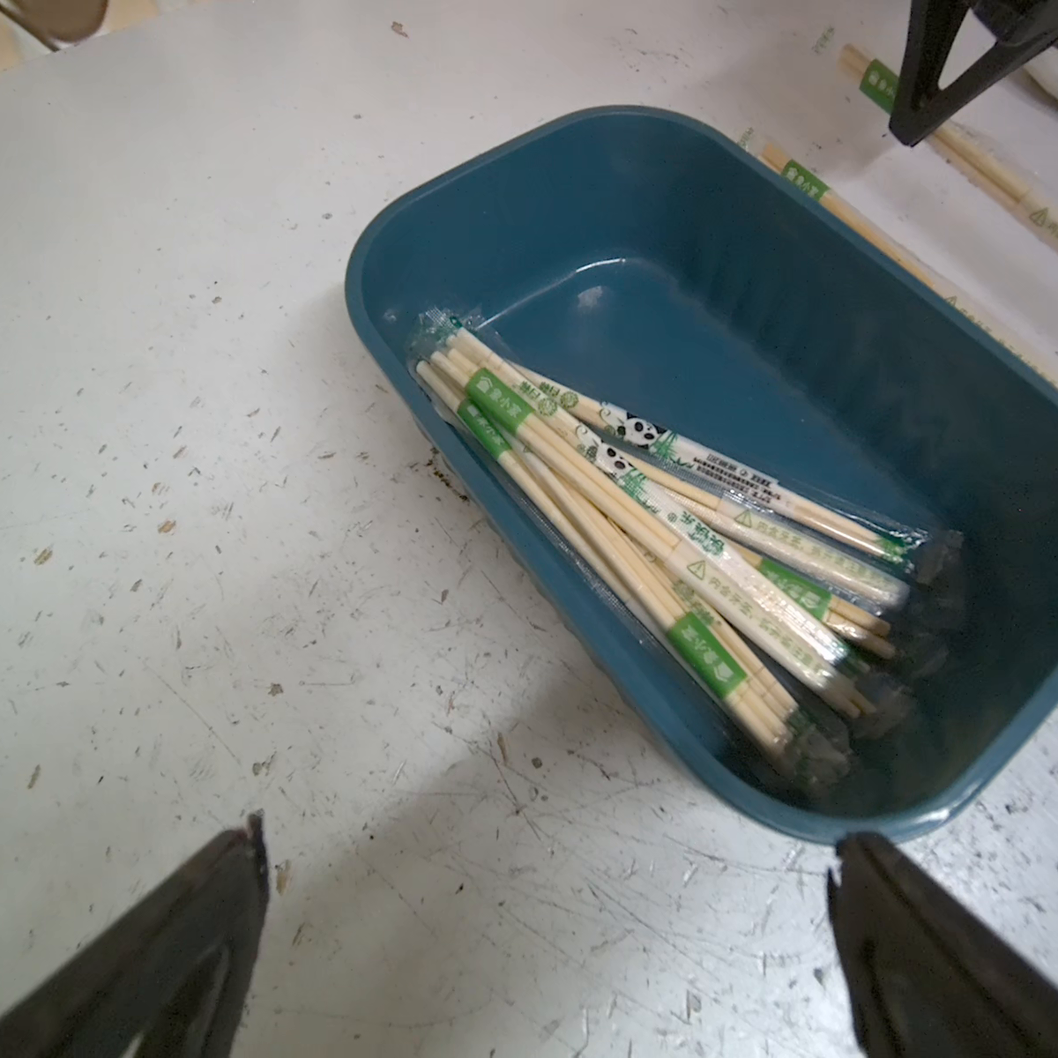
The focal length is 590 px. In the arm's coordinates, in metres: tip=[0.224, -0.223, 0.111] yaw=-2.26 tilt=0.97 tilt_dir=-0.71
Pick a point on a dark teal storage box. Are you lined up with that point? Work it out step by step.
Dark teal storage box: at (662, 277)
Going straight down, the gripper lands at: (544, 866)
Error right in the picture: about 0.059 m
Error up in the picture: about 0.242 m
Picture right, in the arm's axes = (cos(yaw), sin(yaw)) = (cos(-2.26), sin(-2.26)) = (-0.636, -0.772)
Picture up, in the arm's axes = (-sin(yaw), cos(yaw)) = (0.772, -0.636)
Move = error right * picture right + error up * picture up = 0.059 * (-0.636, -0.772) + 0.242 * (0.772, -0.636) = (0.149, -0.199) m
Goal = tip + move = (0.224, -0.223) + (0.149, -0.199) = (0.373, -0.422) m
Distance to move = sqrt(0.149^2 + (-0.199)^2) = 0.249 m
Lined up (within 0.02 m)? 0.249 >= 0.02, so no
